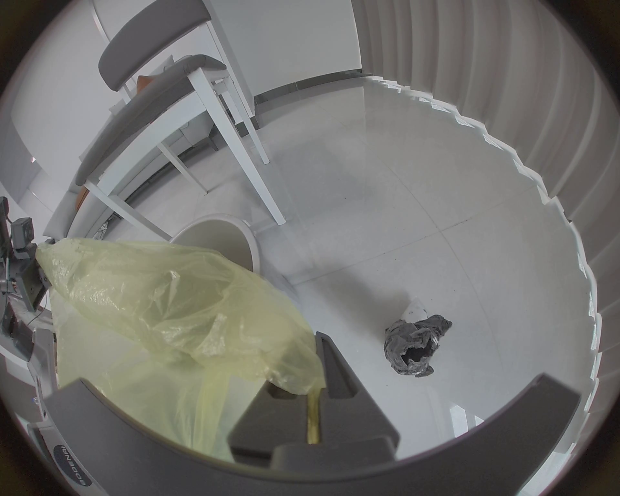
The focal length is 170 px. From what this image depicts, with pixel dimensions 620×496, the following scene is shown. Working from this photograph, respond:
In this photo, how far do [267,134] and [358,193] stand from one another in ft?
2.397

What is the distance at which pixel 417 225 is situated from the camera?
0.399 metres

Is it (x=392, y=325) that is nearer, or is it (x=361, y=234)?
(x=392, y=325)

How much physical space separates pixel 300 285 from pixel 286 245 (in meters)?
0.124

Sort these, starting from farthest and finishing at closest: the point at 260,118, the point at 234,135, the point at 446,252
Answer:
1. the point at 260,118
2. the point at 446,252
3. the point at 234,135

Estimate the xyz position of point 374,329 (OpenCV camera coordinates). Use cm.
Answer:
(13.7, 17.1, 31.9)

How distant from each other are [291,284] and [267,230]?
0.194 meters

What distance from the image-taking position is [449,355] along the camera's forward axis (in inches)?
9.80

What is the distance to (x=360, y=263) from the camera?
395 millimetres

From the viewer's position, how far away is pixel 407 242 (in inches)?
15.25

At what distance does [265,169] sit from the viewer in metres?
0.669

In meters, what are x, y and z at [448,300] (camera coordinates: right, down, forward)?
(0.313, 0.117, 0.300)

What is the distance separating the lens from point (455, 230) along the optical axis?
364mm

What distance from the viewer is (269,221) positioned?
20.64 inches

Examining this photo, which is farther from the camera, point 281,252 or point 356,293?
point 281,252

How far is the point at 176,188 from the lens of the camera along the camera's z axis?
86.3 centimetres

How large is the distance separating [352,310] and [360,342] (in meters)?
0.070

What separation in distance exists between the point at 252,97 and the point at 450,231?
155.1 cm

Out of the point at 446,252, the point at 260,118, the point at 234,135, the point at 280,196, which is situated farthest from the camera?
the point at 260,118

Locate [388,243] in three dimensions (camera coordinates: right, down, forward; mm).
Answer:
(199, -12, 398)

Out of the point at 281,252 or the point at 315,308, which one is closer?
the point at 315,308

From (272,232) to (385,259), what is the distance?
12.96 inches

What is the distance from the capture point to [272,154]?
0.719 metres
